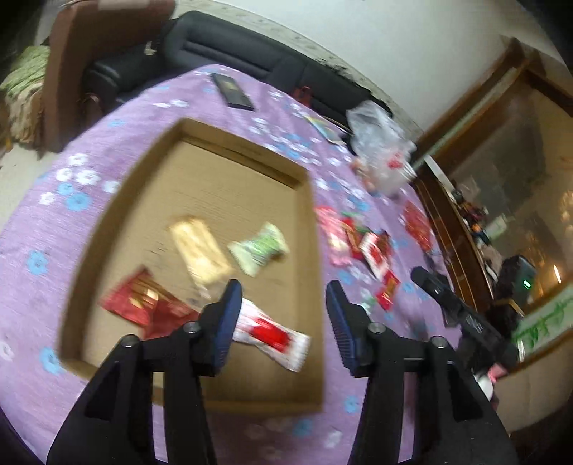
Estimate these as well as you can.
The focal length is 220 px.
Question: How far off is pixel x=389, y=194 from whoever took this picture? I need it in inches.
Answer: It's roughly 22.0 inches from the lens.

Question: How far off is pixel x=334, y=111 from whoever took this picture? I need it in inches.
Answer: It's roughly 52.7 inches from the lens.

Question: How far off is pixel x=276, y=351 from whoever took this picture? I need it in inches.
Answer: It's roughly 6.9 inches from the lens.

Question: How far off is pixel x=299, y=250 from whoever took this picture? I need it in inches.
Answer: It's roughly 10.4 inches from the lens.

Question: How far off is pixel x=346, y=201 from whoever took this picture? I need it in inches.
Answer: It's roughly 16.2 inches from the lens.

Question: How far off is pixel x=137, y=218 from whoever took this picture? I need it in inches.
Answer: It's roughly 7.1 inches from the lens.

